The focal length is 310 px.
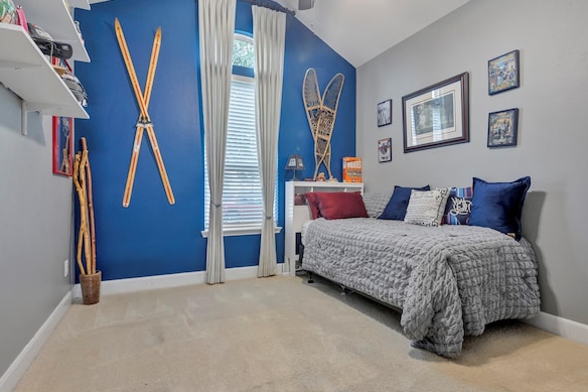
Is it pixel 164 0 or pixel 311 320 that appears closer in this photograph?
pixel 311 320

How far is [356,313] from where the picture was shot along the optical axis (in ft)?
7.75

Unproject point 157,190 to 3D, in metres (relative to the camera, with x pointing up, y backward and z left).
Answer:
(0.05, -2.99, 1.36)

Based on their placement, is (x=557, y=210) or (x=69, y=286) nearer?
(x=557, y=210)

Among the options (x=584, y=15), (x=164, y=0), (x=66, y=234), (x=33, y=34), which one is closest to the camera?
(x=33, y=34)

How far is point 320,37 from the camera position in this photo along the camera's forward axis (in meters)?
3.87

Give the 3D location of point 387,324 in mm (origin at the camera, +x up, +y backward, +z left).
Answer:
(-897, -2167, -647)

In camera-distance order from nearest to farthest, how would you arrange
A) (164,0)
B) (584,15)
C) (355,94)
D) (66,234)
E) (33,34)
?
(33,34)
(584,15)
(66,234)
(164,0)
(355,94)

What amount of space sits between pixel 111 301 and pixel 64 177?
1098 mm

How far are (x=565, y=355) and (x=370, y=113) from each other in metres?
2.92

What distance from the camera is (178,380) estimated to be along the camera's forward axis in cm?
148

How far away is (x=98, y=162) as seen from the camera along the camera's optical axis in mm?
2753

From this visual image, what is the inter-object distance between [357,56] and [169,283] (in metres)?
3.47

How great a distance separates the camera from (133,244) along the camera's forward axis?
9.48 ft

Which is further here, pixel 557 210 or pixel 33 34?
pixel 557 210

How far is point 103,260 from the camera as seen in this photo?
2.77m

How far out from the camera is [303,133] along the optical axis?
148 inches

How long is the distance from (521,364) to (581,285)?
0.75 metres

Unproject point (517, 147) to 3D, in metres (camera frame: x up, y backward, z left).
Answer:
(0.36, -2.34, -1.67)

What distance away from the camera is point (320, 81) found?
3880 millimetres

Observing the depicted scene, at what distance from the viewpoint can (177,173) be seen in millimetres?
3081

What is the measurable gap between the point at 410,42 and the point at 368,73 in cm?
69

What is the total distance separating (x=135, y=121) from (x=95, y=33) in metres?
0.84
